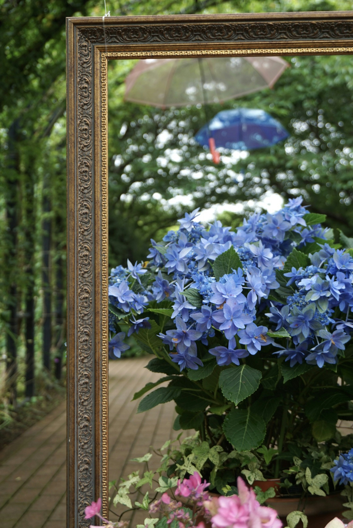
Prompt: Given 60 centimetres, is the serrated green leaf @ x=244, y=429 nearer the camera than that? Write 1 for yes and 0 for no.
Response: 0

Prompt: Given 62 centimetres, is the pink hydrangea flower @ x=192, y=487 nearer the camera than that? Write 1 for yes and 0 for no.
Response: 0

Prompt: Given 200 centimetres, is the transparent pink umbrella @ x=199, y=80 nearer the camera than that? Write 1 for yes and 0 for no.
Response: 0

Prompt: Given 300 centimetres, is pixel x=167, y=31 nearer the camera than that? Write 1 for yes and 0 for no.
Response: 1

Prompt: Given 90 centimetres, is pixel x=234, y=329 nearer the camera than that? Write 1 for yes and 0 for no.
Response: 0

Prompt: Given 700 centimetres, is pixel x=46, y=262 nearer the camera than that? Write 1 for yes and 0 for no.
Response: 1

